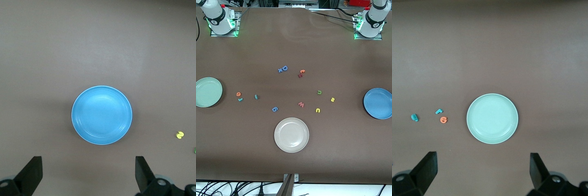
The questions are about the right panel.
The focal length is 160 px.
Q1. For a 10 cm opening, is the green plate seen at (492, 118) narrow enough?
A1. no

